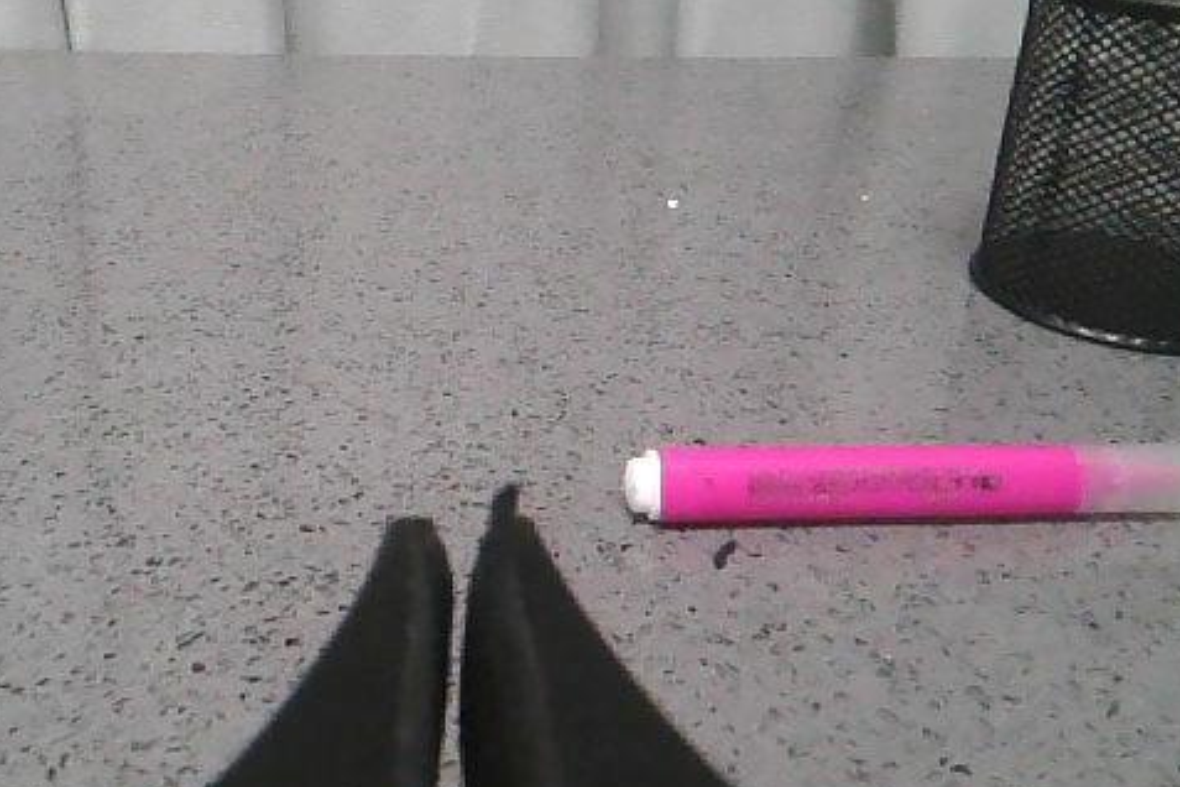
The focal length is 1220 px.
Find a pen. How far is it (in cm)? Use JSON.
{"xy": [923, 483], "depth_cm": 26.2}
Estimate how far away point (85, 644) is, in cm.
22.8
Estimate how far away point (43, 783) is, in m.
0.199
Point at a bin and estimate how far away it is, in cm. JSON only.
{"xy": [1121, 147], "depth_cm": 32.8}
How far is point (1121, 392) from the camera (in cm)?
32.0
